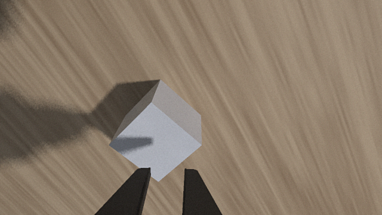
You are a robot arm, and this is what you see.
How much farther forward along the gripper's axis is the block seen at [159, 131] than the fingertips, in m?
About 0.031 meters, forward only.

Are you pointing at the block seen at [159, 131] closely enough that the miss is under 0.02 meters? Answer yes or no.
Yes

